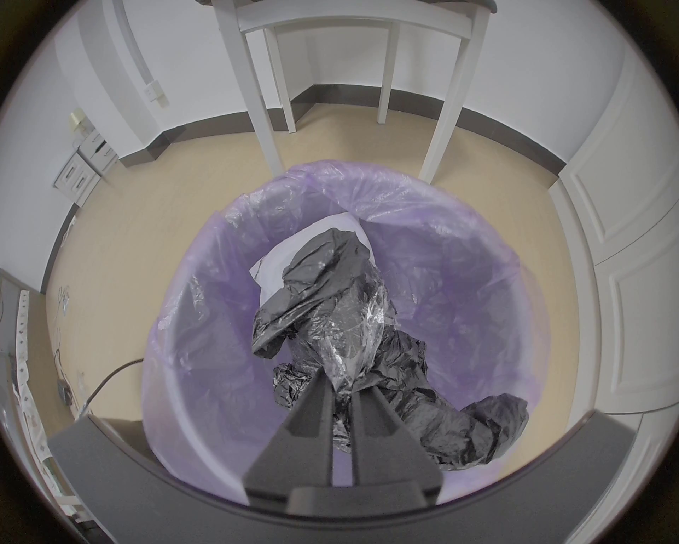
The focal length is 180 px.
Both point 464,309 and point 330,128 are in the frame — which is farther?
point 330,128

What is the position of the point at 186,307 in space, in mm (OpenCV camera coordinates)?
(-96, 22, 94)

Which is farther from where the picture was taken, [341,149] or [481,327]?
[341,149]

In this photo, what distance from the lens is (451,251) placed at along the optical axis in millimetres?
118

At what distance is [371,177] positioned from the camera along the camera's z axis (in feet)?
0.37

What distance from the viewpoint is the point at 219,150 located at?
549 mm

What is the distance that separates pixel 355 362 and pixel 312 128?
74.2 cm

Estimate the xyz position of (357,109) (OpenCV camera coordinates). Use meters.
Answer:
(0.077, -0.675, 0.607)

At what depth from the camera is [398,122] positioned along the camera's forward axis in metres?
0.56

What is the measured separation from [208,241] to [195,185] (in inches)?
23.93

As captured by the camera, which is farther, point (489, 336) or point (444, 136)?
point (444, 136)

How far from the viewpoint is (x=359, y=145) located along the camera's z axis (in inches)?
19.72

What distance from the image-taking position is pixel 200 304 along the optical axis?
0.329 ft

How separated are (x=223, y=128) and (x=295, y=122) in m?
0.32

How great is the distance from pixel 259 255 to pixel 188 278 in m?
0.05

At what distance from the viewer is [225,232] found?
0.364 ft

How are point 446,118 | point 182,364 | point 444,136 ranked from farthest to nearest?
point 444,136 → point 446,118 → point 182,364

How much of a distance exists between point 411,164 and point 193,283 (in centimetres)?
57.0

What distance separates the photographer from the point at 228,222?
0.11 metres

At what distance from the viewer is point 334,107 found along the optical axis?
0.62 metres

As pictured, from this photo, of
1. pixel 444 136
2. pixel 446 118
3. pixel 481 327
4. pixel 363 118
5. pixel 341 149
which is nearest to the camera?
pixel 481 327

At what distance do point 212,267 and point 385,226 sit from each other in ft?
0.41

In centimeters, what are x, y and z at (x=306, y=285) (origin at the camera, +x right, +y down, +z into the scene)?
(-1.3, 0.6, 7.4)
